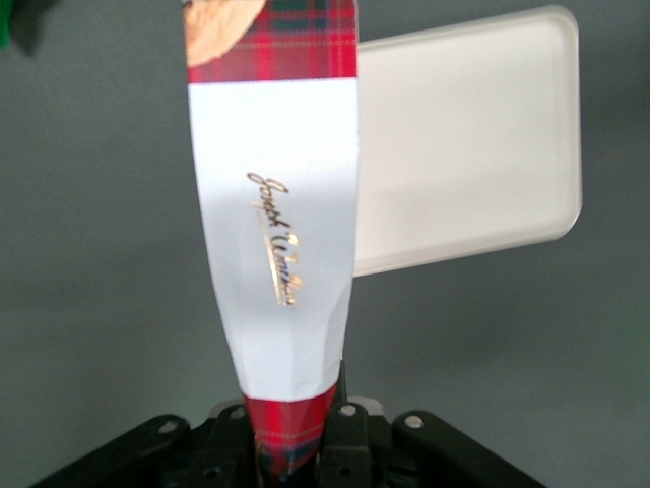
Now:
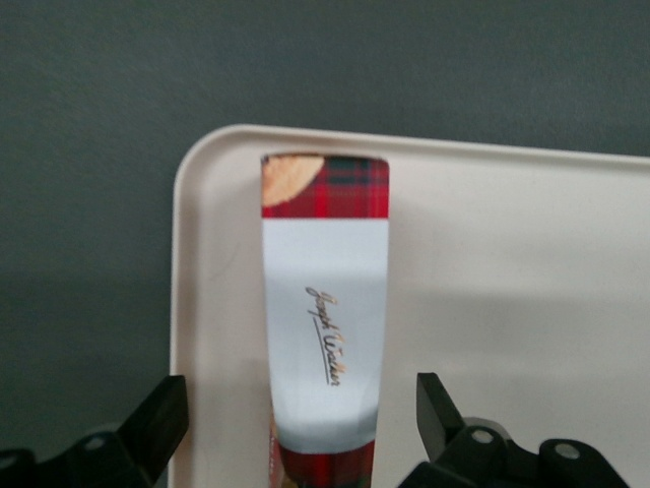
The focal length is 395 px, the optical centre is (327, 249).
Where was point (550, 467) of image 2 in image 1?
on the gripper
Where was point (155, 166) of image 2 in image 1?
hidden
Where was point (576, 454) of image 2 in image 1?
on the gripper
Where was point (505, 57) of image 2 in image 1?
out of view
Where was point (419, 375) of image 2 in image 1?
on the gripper
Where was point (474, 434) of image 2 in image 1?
on the gripper
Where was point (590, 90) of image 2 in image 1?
out of view
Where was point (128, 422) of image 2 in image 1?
on the gripper
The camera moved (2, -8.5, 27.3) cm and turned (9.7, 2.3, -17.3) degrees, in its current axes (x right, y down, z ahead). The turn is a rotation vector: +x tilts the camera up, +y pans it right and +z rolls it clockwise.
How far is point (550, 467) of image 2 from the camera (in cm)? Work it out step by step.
Match in image 1: it moves with the camera, so can't triangulate
Estimated depth ≈ 9.1 cm
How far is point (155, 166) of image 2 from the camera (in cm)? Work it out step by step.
Match in image 1: hidden, so can't triangulate
Estimated depth ≈ 19.6 cm
